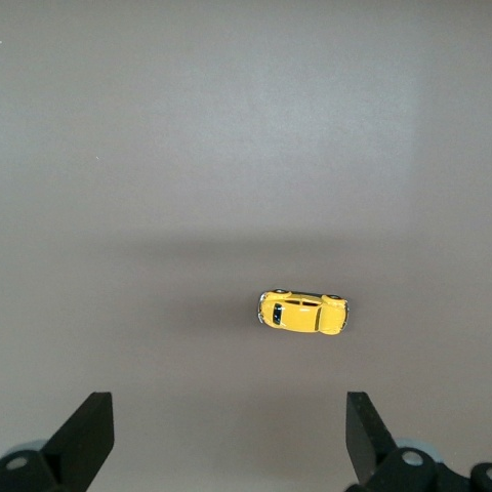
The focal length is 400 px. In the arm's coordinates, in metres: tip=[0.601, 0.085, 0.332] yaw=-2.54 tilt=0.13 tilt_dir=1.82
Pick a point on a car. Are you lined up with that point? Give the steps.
Car: pixel (300, 311)
Going straight down, the gripper lands at: (259, 242)
Gap right in the image ≈ 0.049 m
Gap up in the image ≈ -0.076 m
Image right, in the arm's axes = (cos(yaw), sin(yaw)) = (cos(-2.54), sin(-2.54)) = (-0.824, -0.566)
Image up, in the arm's axes = (-sin(yaw), cos(yaw)) = (0.566, -0.824)
Move = gap right × image right + gap up × image up = 0.049 × (-0.824, -0.566) + (-0.076) × (0.566, -0.824) = (-0.083, 0.035) m
Target = tip + move = (0.601, 0.085) + (-0.083, 0.035) = (0.518, 0.120) m
Length of the move = √((-0.083)² + 0.035²) = 0.090 m
Lined up (within 0.02 m)? 0.090 ≥ 0.02, so no
